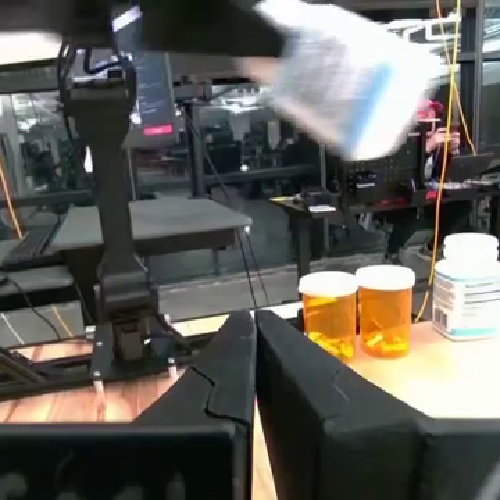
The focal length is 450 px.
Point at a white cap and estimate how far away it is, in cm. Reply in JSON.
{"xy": [390, 278], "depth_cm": 35.7}
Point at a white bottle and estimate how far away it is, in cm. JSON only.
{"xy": [471, 271], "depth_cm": 35.5}
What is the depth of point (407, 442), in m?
0.04
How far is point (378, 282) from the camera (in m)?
0.35
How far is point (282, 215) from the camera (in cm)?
368.5
